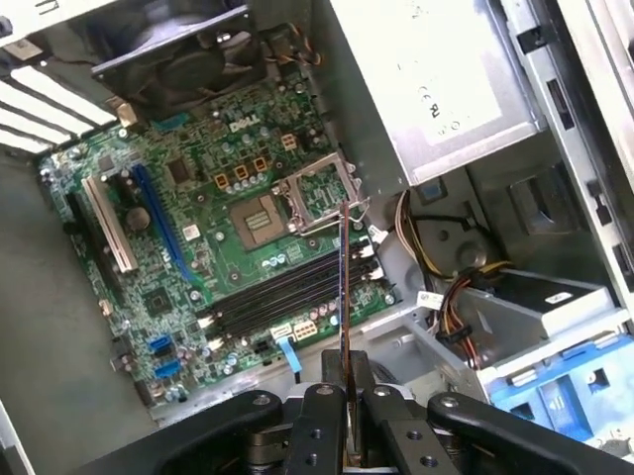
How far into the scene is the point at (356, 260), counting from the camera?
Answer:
34.4 cm
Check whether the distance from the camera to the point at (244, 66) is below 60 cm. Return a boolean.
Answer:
True
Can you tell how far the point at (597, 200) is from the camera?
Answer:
20.2 cm
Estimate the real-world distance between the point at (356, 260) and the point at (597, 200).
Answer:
18.6 cm
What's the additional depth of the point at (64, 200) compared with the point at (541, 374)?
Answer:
13.5 cm
